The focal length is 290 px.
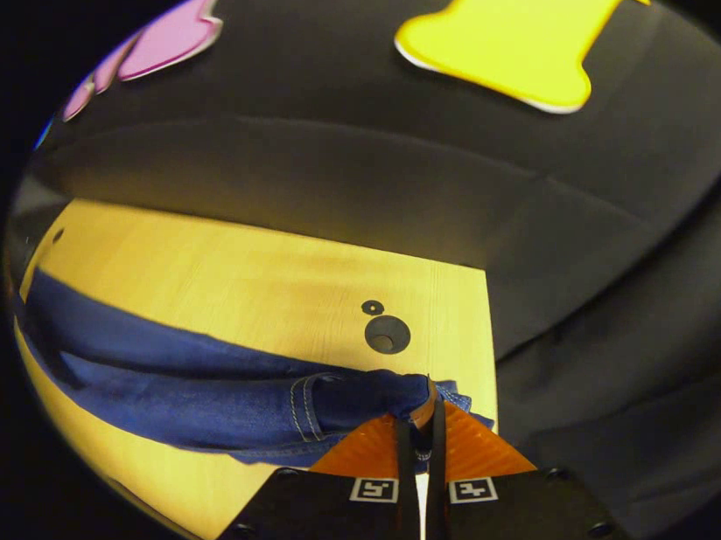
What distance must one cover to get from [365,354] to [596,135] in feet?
1.55

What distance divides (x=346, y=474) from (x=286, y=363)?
1.130ft

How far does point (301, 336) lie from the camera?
0.42 metres

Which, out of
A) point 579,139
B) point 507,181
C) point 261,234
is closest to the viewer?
point 579,139

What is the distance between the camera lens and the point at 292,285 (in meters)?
0.49

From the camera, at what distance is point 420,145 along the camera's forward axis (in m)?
0.28

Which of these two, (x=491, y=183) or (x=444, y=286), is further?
(x=444, y=286)

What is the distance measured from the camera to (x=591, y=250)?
0.37 m

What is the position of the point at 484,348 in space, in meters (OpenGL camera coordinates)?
(0.215, -0.159, -0.442)

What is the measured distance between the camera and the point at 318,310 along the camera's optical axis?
461 mm

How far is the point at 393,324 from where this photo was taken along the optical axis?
458mm

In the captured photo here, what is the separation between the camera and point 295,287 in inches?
19.20

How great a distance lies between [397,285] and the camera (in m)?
0.52

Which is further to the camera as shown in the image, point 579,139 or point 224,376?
point 224,376

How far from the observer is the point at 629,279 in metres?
0.36

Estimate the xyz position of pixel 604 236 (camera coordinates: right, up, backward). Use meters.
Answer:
(0.399, 0.071, -0.332)

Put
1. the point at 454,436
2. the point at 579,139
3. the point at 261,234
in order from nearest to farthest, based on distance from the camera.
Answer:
the point at 454,436
the point at 579,139
the point at 261,234

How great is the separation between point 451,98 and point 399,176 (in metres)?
0.13

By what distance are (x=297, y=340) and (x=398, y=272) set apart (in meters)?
0.24

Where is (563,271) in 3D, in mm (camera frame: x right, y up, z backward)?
(381, 0, -431)

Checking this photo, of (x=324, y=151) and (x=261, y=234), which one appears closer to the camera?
(x=324, y=151)

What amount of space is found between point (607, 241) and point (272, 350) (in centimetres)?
59.5

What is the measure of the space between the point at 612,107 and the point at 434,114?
0.21m
